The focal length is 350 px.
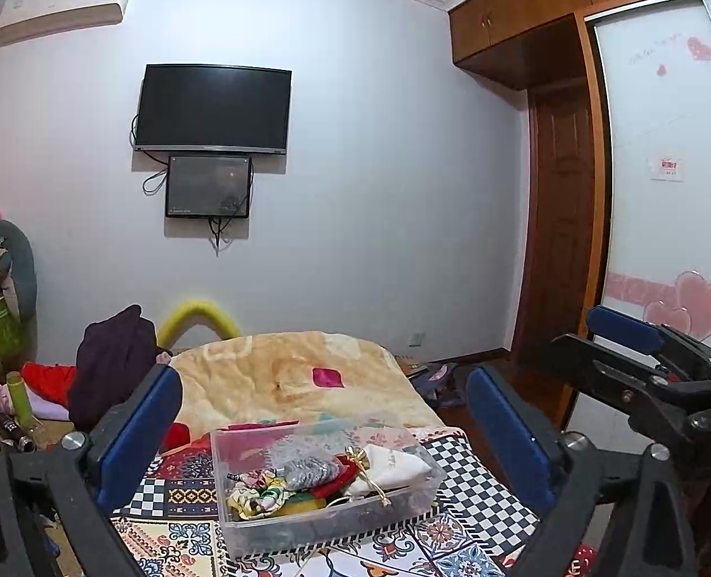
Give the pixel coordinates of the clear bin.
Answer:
[325,519]

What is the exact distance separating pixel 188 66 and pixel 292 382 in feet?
4.801

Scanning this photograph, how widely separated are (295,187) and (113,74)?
3.759ft

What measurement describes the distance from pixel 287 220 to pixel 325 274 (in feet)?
1.139

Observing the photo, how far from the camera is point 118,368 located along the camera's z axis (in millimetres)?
767

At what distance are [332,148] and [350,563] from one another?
1730mm

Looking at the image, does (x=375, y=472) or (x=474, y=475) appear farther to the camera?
(x=474, y=475)

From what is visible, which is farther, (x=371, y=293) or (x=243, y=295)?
(x=371, y=293)

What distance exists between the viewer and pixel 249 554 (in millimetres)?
285

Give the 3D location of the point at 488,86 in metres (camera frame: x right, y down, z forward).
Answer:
(0.968, -1.389, 2.010)

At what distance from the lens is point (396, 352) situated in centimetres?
212.3

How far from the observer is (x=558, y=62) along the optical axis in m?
1.498

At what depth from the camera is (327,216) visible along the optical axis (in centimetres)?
175.2

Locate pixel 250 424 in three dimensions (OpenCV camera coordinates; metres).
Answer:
(-0.236, 0.317, 0.734)

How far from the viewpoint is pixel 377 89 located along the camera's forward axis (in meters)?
1.706

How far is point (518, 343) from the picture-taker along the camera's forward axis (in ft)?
7.868

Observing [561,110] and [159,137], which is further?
[561,110]

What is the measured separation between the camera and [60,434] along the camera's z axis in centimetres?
66.2
